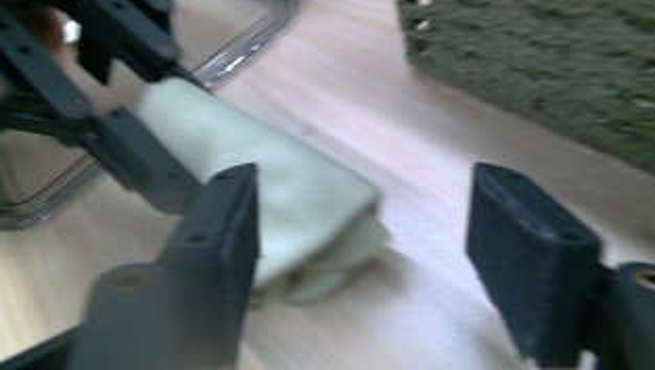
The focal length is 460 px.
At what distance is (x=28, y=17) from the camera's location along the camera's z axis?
16.9 cm

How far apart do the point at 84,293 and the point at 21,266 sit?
4.4 centimetres

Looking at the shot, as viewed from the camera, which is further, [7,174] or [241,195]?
[7,174]

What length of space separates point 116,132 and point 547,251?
0.123 meters

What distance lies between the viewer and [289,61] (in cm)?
22.8

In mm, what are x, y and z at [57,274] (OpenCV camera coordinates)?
(-113, 38, 191)

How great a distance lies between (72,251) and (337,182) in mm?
147

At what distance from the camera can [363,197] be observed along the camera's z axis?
0.346ft

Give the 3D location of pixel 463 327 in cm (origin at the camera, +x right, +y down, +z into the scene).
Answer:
(3.8, 4.0, 13.0)

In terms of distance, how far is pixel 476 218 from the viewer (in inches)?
3.79

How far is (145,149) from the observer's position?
141mm

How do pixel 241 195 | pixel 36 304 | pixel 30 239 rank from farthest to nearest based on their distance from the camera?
pixel 30 239 > pixel 36 304 > pixel 241 195

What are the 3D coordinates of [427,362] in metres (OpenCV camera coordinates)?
(0.028, 0.049, 0.127)

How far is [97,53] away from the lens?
18.8 cm

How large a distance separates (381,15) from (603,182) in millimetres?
134

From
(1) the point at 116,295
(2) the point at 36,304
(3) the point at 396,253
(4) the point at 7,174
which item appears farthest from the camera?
(4) the point at 7,174

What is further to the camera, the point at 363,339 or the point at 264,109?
the point at 264,109

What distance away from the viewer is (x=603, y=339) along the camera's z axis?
0.228 feet

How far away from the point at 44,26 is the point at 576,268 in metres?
0.198

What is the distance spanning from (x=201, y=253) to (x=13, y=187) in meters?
0.221

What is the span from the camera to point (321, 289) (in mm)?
145

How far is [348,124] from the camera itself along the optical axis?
0.623 ft

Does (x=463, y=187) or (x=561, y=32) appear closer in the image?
(x=561, y=32)
